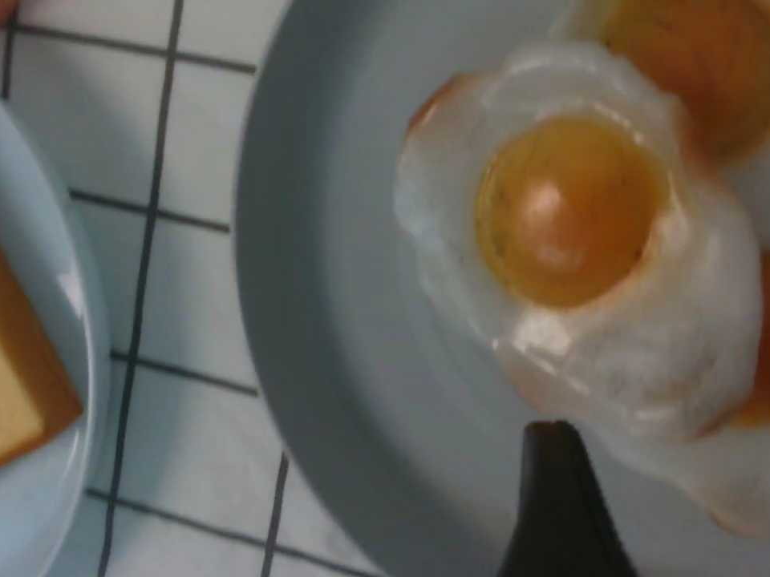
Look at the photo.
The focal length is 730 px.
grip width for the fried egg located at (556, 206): 7.0 cm.
